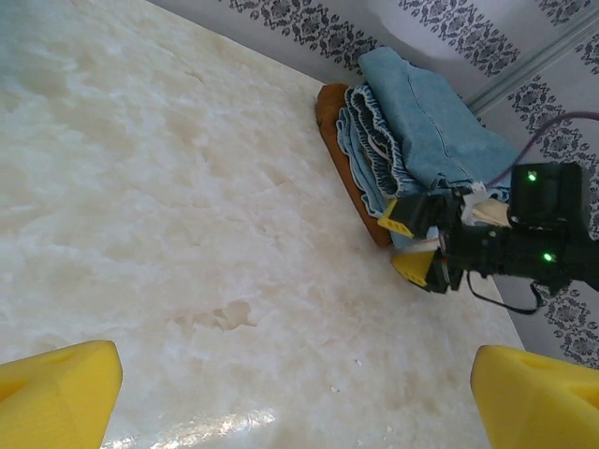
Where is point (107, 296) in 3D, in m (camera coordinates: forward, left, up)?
(0.283, 0.144, -0.054)

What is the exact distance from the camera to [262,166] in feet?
1.524

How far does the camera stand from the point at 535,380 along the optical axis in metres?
0.072

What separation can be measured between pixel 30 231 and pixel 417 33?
25.95 inches

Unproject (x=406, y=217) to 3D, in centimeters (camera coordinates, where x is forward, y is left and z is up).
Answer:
(44.5, -13.7, 1.2)

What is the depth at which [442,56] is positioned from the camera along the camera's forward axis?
2.317 feet

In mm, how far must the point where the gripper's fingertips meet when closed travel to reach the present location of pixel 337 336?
328

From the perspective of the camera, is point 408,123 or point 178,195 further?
point 408,123

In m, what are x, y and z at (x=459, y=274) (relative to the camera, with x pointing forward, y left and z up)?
(0.457, -0.207, -0.059)

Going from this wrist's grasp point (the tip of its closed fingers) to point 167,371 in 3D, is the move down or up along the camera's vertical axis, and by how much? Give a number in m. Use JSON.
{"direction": "down", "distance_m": 0.077}

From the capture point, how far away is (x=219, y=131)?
0.448 meters

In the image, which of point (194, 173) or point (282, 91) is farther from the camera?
point (282, 91)

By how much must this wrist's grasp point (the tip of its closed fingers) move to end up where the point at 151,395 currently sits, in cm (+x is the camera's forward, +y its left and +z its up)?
(17.6, 10.6, -8.9)

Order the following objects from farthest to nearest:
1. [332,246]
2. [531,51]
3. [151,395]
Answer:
1. [531,51]
2. [332,246]
3. [151,395]

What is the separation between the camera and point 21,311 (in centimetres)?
24.6

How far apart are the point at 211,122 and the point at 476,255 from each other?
350mm

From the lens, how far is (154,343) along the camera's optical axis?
0.288 meters

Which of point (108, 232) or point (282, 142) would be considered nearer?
point (108, 232)

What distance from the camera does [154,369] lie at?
0.279 metres

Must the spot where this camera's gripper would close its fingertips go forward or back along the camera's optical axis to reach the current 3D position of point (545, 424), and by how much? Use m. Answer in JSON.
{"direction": "back", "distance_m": 0.025}

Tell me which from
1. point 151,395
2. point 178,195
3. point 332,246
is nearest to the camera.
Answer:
point 151,395

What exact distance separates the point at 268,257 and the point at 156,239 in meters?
0.120

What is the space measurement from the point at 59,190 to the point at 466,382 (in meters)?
0.541

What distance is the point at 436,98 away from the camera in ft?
2.065

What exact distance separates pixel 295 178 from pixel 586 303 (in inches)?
22.92

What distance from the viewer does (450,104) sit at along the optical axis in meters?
0.665
